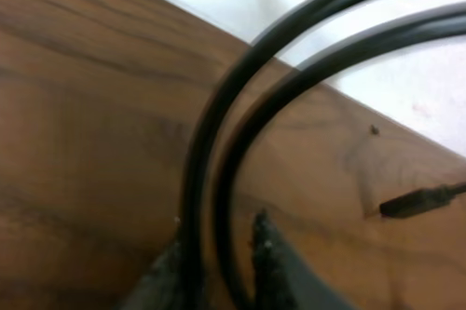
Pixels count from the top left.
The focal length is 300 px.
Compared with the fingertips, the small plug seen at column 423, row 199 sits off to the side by 15.7cm right.
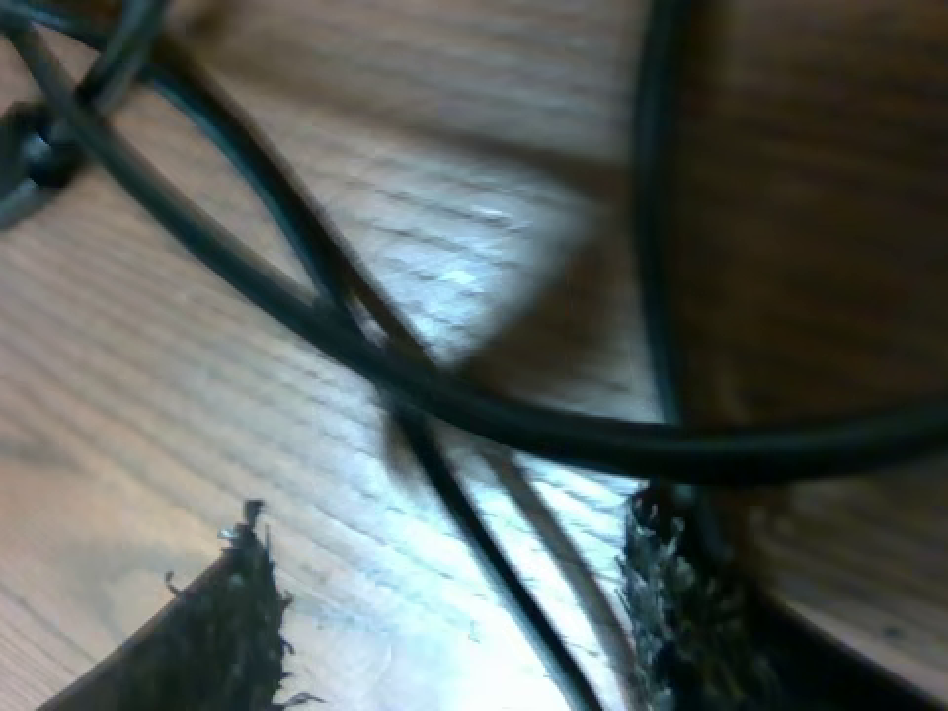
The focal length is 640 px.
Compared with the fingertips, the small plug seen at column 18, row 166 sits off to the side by 7.4cm left.
